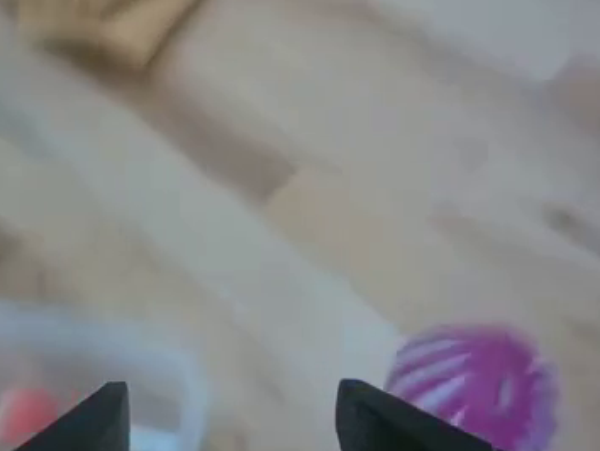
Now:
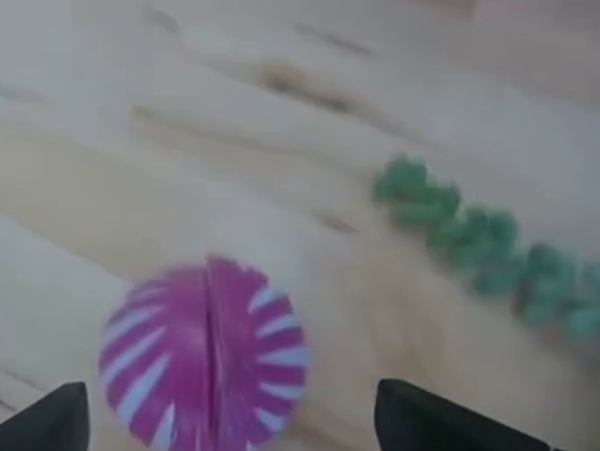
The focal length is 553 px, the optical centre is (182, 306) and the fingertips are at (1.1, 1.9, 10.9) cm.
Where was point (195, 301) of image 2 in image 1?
[496, 344]
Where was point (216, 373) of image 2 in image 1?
[502, 398]
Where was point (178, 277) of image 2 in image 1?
[475, 330]
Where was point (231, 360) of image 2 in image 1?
[515, 393]
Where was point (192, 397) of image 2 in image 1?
[480, 408]
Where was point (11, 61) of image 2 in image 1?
[348, 155]
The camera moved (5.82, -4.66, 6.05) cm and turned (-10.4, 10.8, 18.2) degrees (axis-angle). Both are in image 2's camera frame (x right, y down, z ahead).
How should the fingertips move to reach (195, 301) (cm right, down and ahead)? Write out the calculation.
Same point in image 1: (496, 344)
Lens distortion: small
Corrected for the turn = (496, 344) rotated by (10.4, -10.8, -18.2) degrees = (357, 167)
Shift in x = 357 - 195 = 162 px
Pixels from centre = 357 - 182 = 175 px
Depth = (focal length × move right - pixels from centre × move ahead) / shift = (553 × 5.82 - 175 × 6.05) / 162 = (3218.46 - 1058.75) / 162 = 2159.71 / 162 = 13.3 cm
Right of the camera = (x - centre x) × depth / focal length = (195 - 182) × 13.3 / 553 = 0.3 cm
Down from the camera = (y - centre y) × depth / focal length = (301 - 306) × 13.3 / 553 = -0.1 cm
From the fingertips = (right, down, depth) - fingertips = (0.3, -0.1, 13.3) - (1.1, 1.9, 10.9) = (-0.8, -2.0, 2.4) cm
Would closing now pinch that exact spot? no
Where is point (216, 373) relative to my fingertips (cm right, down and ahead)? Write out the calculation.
Same point in image 1: (502, 398)
Lens distortion: small
Corrected for the turn = (502, 398) rotated by (10.4, -10.8, -18.2) degrees = (373, 215)
Shift in y = 215 - 373 = -158 px
Pixels from centre = 215 - 306 = -91 px
Depth = (focal length × move down - pixels from centre × move ahead) / shift = (553 × (-4.66) - (-91) × 6.05) / (-158) = (-2576.98 - (-550.55)) / (-158) = -2026.43 / (-158) = 12.8 cm
Right of the camera = (x - centre x) × depth / focal length = (216 - 182) × 12.8 / 553 = 0.8 cm
Down from the camera = (y - centre y) × depth / focal length = (373 - 306) × 12.8 / 553 = 1.6 cm
From the fingertips = (right, down, depth) - fingertips = (0.8, 1.6, 12.8) - (1.1, 1.9, 10.9) = (-0.3, -0.3, 1.9) cm
Would closing now pinch that exact spot? no
